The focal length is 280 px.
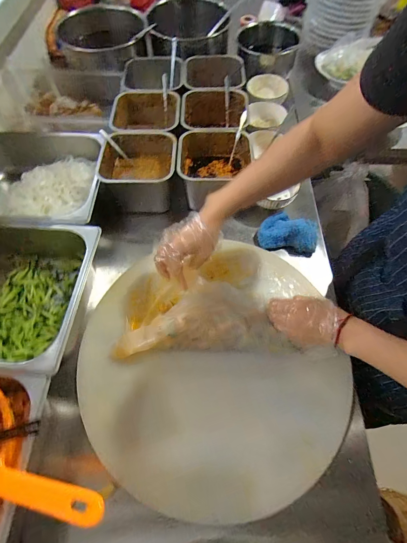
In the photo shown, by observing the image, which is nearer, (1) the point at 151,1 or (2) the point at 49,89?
(2) the point at 49,89

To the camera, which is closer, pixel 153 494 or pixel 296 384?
pixel 153 494

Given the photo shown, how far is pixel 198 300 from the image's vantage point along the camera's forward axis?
50.7 centimetres

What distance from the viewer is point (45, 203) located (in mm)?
605

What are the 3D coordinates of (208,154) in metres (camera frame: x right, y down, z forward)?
(0.013, -0.277, 0.673)

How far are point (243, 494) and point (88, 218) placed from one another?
0.521 meters

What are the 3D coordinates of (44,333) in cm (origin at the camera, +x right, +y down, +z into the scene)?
(-28.6, 11.1, 50.8)

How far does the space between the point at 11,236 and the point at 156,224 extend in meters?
0.300

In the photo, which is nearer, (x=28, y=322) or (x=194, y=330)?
(x=194, y=330)

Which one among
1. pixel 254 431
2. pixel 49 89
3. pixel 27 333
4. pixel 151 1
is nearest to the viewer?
pixel 254 431

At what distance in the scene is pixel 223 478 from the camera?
41.3 centimetres

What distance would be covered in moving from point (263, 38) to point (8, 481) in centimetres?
118.5

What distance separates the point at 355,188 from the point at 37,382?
897 mm

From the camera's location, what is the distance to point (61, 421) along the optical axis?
522mm

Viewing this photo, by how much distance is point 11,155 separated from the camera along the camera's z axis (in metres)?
0.668

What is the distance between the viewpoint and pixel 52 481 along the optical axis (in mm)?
327

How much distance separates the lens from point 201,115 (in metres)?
0.757

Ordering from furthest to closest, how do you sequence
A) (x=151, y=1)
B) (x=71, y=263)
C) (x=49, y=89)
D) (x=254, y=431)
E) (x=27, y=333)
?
(x=151, y=1), (x=49, y=89), (x=71, y=263), (x=27, y=333), (x=254, y=431)

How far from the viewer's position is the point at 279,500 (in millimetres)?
391

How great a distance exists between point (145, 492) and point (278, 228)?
1.675ft

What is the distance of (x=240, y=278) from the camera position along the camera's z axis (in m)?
0.571

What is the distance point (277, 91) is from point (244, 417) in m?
0.875

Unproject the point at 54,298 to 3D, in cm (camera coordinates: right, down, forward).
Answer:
(-29.1, 5.3, 55.4)
